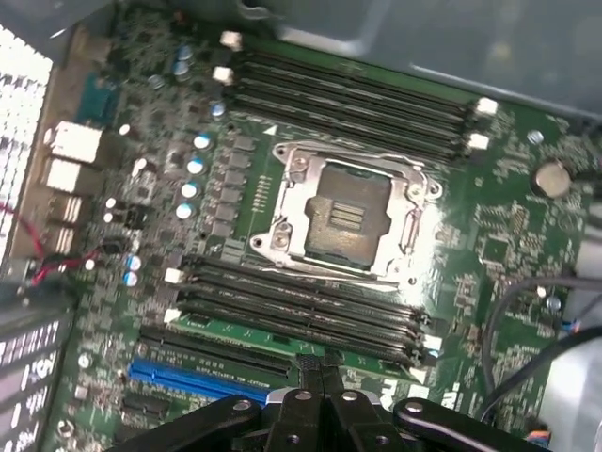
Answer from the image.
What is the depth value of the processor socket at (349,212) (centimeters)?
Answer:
I'd estimate 21.8 centimeters.
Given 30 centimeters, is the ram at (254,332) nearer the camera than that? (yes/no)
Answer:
Yes
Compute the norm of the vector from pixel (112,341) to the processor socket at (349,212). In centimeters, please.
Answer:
That's roughly 16.0 centimeters.
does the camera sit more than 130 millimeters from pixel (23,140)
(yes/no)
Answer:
Yes
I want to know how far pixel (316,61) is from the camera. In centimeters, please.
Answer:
22.0 centimeters.
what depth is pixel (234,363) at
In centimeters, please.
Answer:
That's 21.8 centimeters.
